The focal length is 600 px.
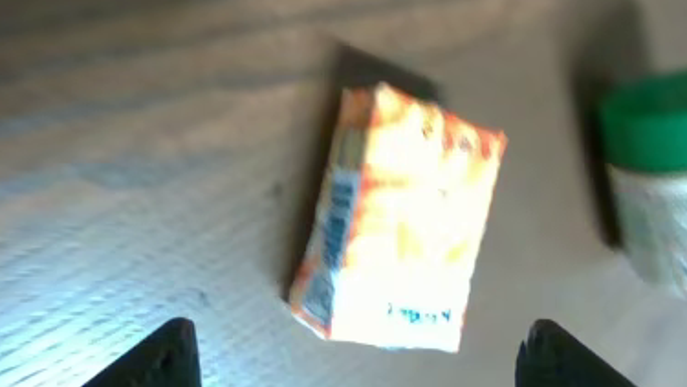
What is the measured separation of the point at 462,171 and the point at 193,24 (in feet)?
0.303

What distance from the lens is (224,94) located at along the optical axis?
0.568ft

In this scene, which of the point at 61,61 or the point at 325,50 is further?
the point at 325,50

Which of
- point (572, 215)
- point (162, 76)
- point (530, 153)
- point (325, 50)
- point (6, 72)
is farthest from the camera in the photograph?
point (572, 215)

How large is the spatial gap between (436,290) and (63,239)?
0.107 meters

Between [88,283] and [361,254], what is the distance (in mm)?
74

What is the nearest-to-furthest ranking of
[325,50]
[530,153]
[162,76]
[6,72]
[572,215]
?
[6,72] → [162,76] → [325,50] → [530,153] → [572,215]

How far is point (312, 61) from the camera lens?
0.188 m

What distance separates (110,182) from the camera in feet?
0.522

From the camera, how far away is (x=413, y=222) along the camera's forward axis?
0.591ft

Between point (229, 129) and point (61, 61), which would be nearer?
point (61, 61)

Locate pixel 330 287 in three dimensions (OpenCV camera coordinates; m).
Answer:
(-0.004, 0.026, 0.174)

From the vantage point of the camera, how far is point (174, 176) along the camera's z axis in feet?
0.552

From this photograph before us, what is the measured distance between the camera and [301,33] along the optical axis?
0.185 metres

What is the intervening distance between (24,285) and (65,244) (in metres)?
0.013

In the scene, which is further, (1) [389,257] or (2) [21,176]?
(1) [389,257]

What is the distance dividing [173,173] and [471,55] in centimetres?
12.3

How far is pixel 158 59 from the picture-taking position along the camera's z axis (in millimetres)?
161

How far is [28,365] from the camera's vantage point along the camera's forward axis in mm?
154

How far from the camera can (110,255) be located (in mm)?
161

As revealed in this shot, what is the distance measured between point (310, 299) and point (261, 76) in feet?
0.225

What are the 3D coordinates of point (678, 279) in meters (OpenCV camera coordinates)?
(0.140, 0.036, 0.248)

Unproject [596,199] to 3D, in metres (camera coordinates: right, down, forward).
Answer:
(0.120, 0.002, 0.281)
